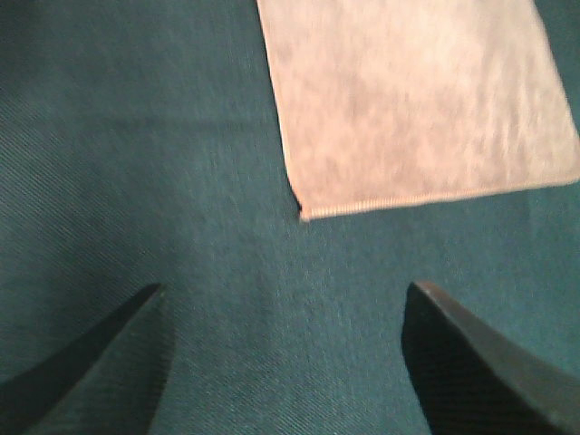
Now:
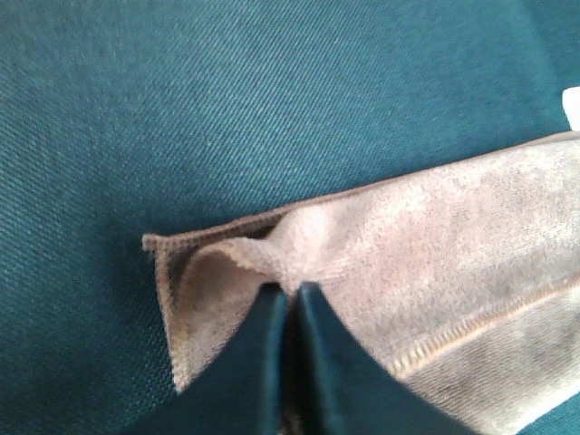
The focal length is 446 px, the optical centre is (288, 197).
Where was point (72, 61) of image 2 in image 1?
out of view
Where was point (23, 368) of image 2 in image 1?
out of view
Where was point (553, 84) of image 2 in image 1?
out of view
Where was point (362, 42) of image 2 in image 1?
out of view
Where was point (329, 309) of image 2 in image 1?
on the gripper
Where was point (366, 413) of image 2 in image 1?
on the gripper
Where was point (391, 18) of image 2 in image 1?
out of view
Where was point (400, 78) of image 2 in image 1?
out of view
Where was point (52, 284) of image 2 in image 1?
out of view
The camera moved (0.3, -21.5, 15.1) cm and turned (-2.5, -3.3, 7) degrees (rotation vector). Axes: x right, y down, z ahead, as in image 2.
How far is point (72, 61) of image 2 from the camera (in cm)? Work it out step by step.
Same point in image 1: out of view, so can't triangulate
Depth by eye ≈ 17.9 cm
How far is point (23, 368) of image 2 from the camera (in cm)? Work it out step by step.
Same point in image 1: out of view, so can't triangulate
Depth by eye ≈ 15.0 cm
